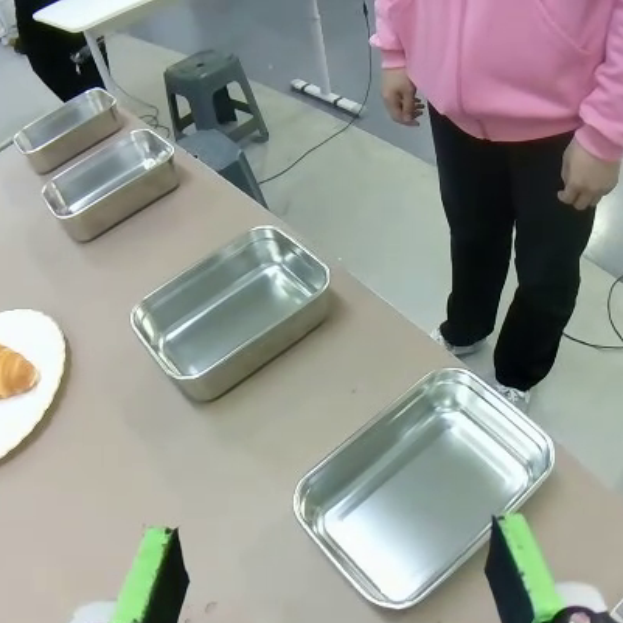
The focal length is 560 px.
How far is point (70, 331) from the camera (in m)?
0.620
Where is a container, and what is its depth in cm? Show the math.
Pixel: (249, 300)
Opposite edges: (159, 362), (314, 256)
Size in the image = √((314 - 159)² + (362 - 256)²) = 188 px
Physical size ≈ 19.0 cm
Depth = focal length × physical size / size in the image = 560 × 19.0 / 188 = 56.6 cm
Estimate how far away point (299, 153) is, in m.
2.329
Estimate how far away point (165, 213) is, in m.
0.713
